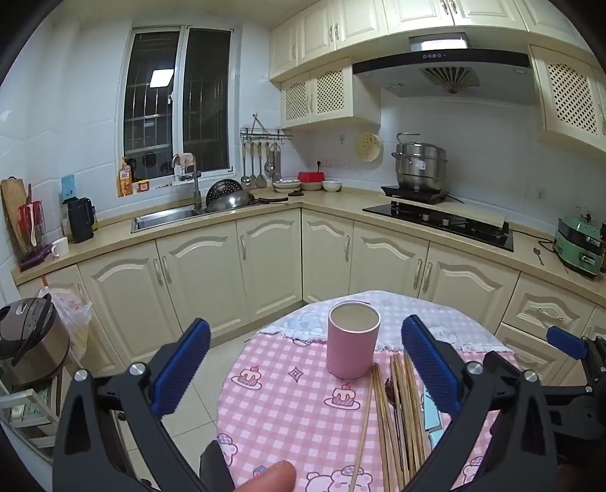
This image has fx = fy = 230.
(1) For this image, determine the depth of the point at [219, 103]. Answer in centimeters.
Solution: 142 cm
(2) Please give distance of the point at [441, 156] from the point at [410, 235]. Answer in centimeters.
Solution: 46 cm
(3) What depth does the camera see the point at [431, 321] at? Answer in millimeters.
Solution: 457 mm
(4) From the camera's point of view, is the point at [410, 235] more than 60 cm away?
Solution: yes
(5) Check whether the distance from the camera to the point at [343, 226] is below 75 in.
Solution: yes
